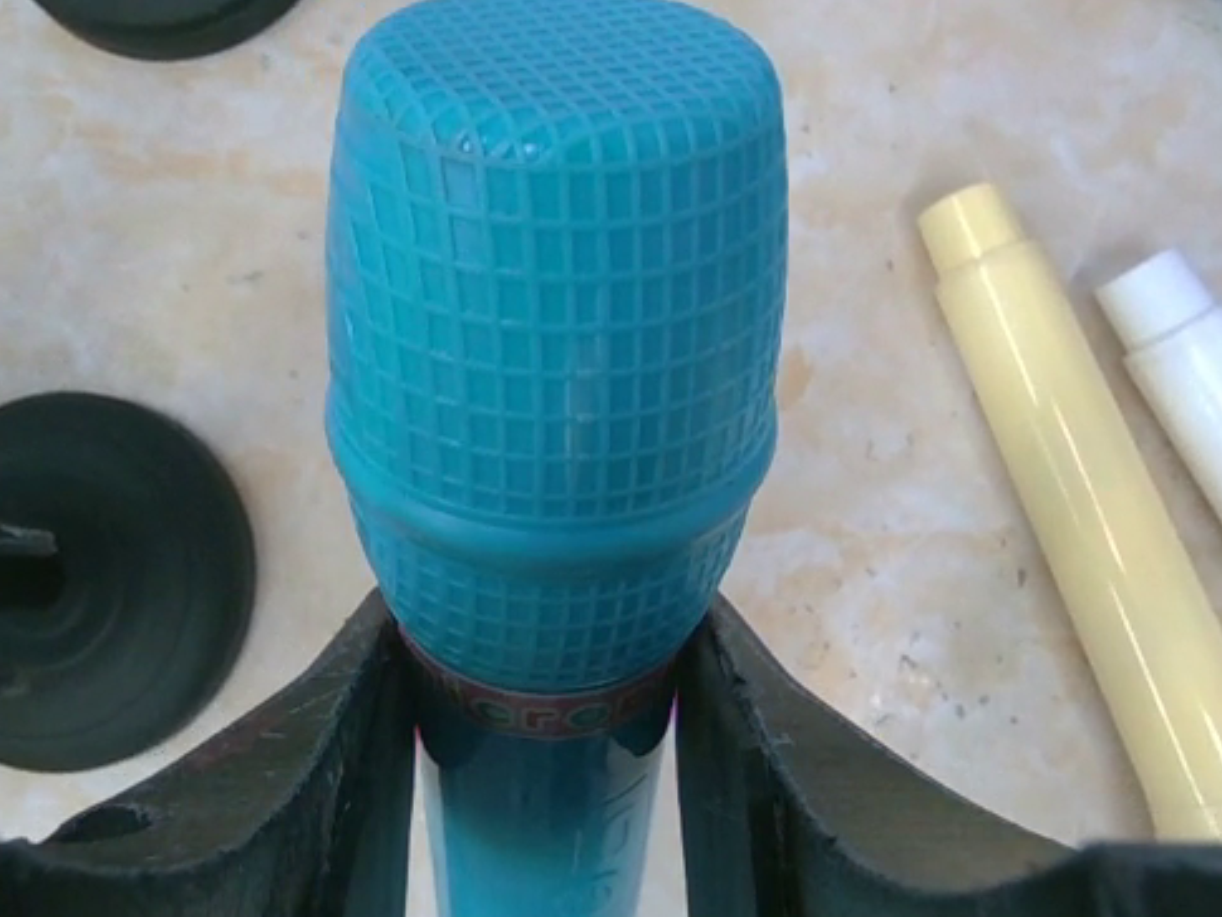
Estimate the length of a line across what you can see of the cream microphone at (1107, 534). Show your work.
Actual size ≈ 3.1 cm
Edges: (1049, 564), (1162, 507)
Size in the image = sqrt((1162 - 1049)^2 + (564 - 507)^2) = 127 px
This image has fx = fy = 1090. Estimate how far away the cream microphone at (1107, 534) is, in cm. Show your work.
Depth = focal length * actual size / size in the image = 1090 * 3.1 / 127 = 26.6 cm
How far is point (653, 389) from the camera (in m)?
0.090
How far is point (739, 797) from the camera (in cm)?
8.5
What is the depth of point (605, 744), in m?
0.125
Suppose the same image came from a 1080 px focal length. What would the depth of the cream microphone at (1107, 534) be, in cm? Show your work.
Depth = focal length * actual size / size in the image = 1080 * 3.1 / 127 = 26.4 cm
